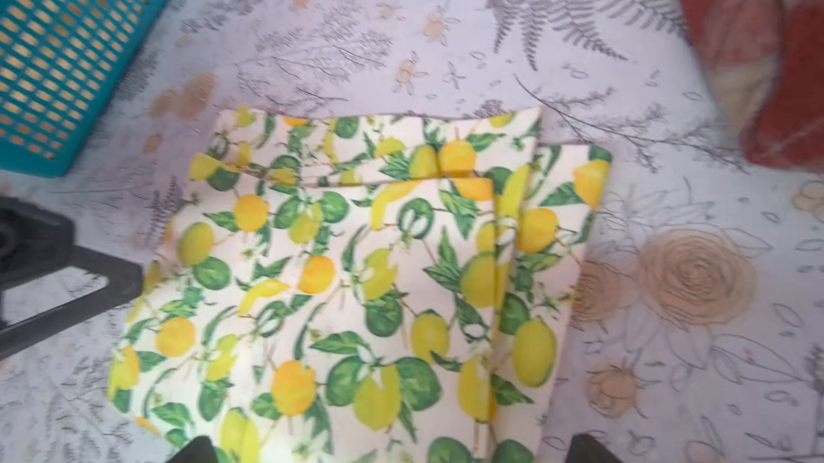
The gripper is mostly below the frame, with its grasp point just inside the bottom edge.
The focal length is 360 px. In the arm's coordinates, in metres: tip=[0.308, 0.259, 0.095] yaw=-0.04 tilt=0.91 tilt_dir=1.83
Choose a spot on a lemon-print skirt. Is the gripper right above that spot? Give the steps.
Lemon-print skirt: pixel (350, 315)
Where the gripper would land: (443, 441)
Gap right in the picture ~ -0.043 m
Gap up in the picture ~ 0.051 m
Picture right, in the arm's axes = (cos(yaw), sin(yaw)) = (cos(-0.04), sin(-0.04)) = (0.999, -0.040)
Picture up, in the arm's axes = (-sin(yaw), cos(yaw)) = (0.040, 0.999)
Move = gap right * picture right + gap up * picture up = -0.043 * (0.999, -0.040) + 0.051 * (0.040, 0.999) = (-0.041, 0.053) m
Goal = tip + move = (0.308, 0.259) + (-0.041, 0.053) = (0.267, 0.312) m
Length of the move = sqrt((-0.041)**2 + 0.053**2) = 0.067 m
Lined up (within 0.02 m)? 0.067 >= 0.02, so no
